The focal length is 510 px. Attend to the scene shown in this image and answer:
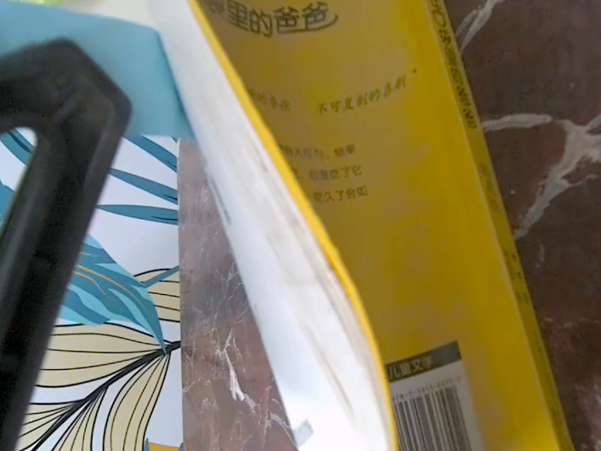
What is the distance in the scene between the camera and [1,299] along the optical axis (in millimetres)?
92

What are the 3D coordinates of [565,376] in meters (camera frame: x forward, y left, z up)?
(0.126, -0.071, -0.038)

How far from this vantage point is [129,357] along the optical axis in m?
0.67

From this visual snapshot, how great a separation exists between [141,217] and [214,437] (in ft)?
1.02

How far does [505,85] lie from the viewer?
15.3 centimetres

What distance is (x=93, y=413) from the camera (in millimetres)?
642

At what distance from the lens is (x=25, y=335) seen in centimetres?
9.3

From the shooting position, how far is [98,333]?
65.7 cm

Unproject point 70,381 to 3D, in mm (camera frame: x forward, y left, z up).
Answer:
(638, 265, -174)

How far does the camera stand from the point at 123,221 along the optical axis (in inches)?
27.08

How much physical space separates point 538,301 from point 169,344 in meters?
0.61

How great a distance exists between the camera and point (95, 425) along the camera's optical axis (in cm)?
64.1

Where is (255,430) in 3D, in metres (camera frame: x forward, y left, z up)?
(0.370, 0.031, -0.139)

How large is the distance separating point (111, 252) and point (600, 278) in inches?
25.01

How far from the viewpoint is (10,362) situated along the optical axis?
9.1 cm
